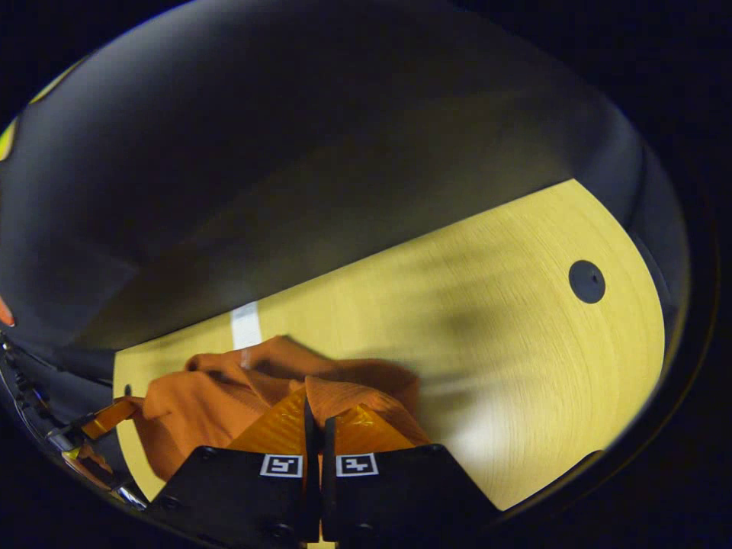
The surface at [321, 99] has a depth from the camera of 8.4cm.
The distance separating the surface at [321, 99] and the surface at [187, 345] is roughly 41.9cm.
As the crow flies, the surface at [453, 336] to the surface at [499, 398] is 8.8cm.
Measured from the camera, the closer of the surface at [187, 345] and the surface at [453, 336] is the surface at [453, 336].
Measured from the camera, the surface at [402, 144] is 13.5cm away.
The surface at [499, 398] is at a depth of 17.8cm.
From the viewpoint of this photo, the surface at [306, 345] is 26.4cm away.
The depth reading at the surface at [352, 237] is 23.3cm.
